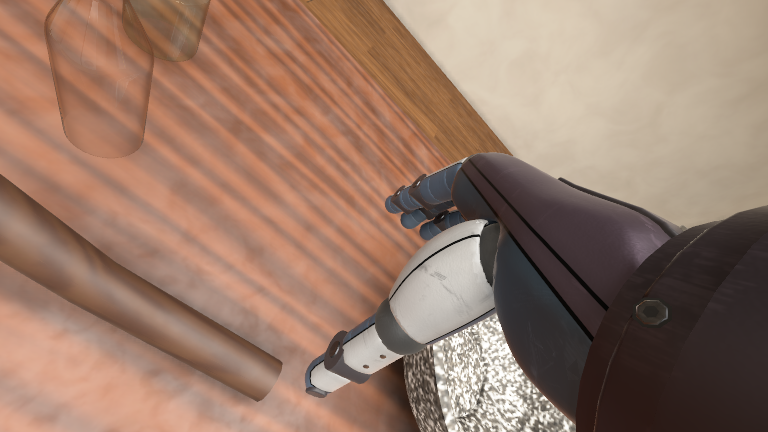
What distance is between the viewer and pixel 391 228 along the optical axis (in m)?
0.57

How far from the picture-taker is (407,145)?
2.301 ft

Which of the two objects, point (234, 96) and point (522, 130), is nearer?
point (234, 96)

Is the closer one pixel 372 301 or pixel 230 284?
pixel 230 284

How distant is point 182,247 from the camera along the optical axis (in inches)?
13.78

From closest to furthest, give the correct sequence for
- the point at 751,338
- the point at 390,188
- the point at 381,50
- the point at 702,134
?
the point at 751,338 < the point at 390,188 < the point at 381,50 < the point at 702,134

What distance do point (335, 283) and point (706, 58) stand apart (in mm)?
3151

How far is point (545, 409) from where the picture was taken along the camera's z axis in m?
0.52

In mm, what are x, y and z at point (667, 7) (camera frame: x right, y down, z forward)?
(1901, -1398, 2059)

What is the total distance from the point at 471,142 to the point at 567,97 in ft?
2.94

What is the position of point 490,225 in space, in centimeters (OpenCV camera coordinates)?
(2.8, 0.3, 8.1)

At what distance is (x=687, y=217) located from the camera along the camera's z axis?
3013mm

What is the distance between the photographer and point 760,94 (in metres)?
2.21

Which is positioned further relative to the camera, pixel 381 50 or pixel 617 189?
pixel 617 189

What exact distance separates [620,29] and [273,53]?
9.001 ft

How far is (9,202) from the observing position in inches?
8.57

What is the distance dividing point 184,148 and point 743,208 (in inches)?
167.19

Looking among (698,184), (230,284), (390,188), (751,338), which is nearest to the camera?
(751,338)

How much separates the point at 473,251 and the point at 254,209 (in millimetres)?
398

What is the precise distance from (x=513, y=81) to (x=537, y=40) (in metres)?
0.34

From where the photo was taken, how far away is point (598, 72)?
2.44 metres

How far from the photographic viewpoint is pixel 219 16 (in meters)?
0.50

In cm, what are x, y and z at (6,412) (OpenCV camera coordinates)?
(-29.1, 15.2, 23.7)
